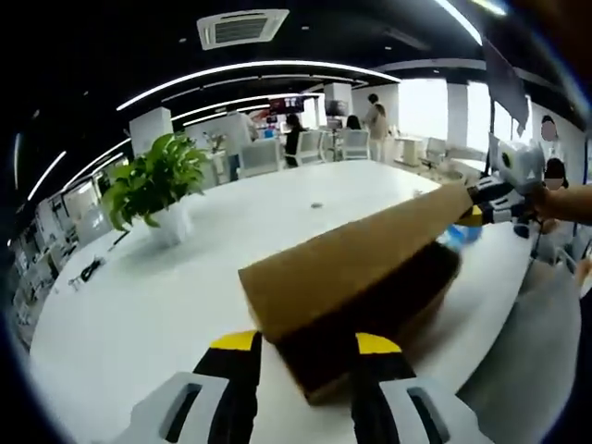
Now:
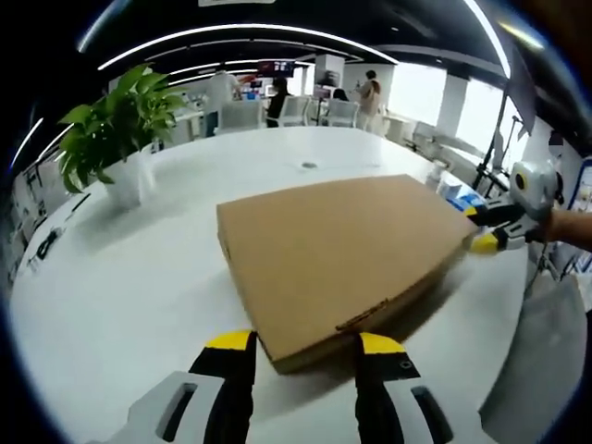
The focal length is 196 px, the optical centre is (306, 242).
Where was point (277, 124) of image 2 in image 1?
[295, 160]
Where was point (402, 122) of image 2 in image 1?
[414, 141]
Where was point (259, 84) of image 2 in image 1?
[274, 120]
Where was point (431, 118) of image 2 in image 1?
[441, 132]
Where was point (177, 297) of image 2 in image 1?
[218, 305]
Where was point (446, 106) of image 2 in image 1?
[452, 117]
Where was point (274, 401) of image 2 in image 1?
[277, 367]
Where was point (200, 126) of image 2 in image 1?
[223, 165]
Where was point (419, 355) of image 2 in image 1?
hidden
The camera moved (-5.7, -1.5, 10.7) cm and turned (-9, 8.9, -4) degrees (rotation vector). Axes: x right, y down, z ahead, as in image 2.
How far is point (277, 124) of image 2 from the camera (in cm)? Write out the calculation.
Same point in image 1: (295, 160)
Lens distortion: too large to triangulate
Estimated depth ≈ 212.9 cm
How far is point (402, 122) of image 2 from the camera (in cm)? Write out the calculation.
Same point in image 1: (414, 141)
Lens distortion: too large to triangulate
Estimated depth ≈ 326.4 cm
